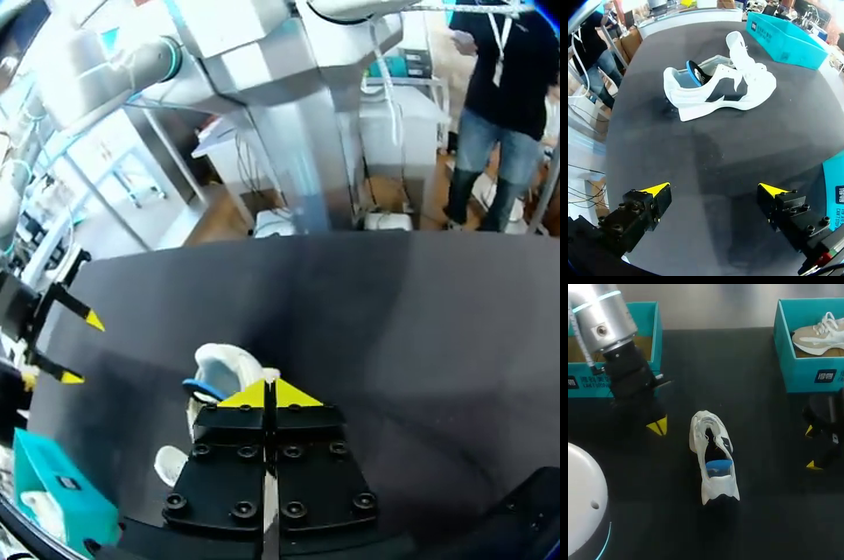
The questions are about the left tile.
Work out how far the white shoe at 227,364 is from the camera's viewpoint. [inches] Tell me briefly.
Maybe 10.4 in.
Depth comparison between the spot at 461,388 and the spot at 277,353: which is farther? Tell me briefly.
The spot at 277,353 is further.
how about the spot at 160,347, is it farther than 10 in from the camera
(Y/N)
Y
Depth reading at the spot at 364,110? [inches] Tell me briefly.
Approximately 32.1 in.
How much distance lies between the white shoe at 227,364 and the spot at 364,110, point to point? [inches] Tell me briefly.
42.0 in
How far into the scene is the spot at 389,428, counting from the camera? [inches] Tell me briefly.
I'd estimate 10.0 in.
